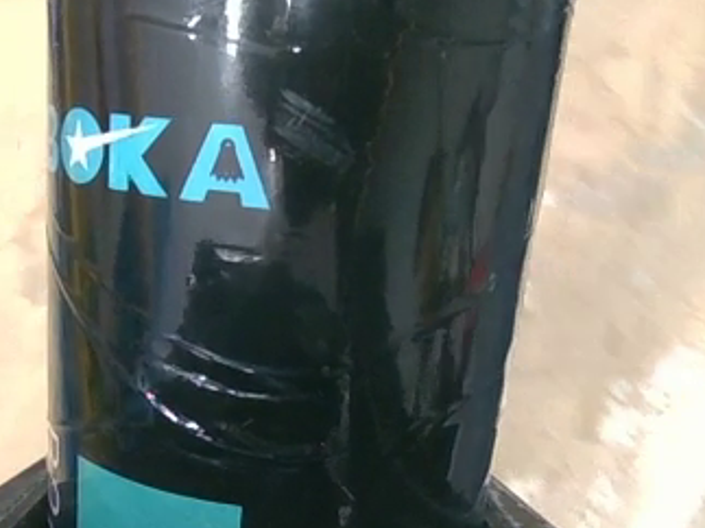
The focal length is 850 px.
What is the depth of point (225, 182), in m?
0.082
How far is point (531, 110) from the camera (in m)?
0.091
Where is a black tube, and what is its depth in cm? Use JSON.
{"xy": [308, 1], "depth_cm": 7.7}
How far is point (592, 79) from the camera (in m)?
0.397
